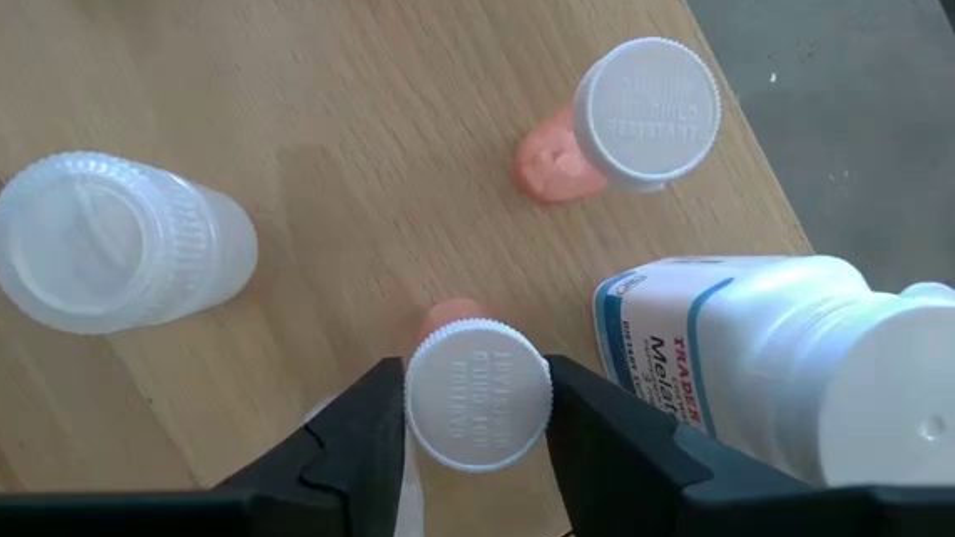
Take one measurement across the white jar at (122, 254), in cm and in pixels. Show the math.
Real size: about 2.9 cm
Opposite edges: (122, 159), (122, 330)
Size in the image = 330 - 159 = 171 px
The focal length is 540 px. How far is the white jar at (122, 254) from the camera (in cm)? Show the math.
Depth = focal length * real size / size in the image = 540 * 2.9 / 171 = 9.2 cm
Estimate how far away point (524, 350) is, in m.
0.095
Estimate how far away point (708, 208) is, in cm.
16.7
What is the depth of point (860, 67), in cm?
121.1
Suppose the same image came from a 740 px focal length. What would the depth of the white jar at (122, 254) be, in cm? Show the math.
Depth = focal length * real size / size in the image = 740 * 2.9 / 171 = 12.5 cm
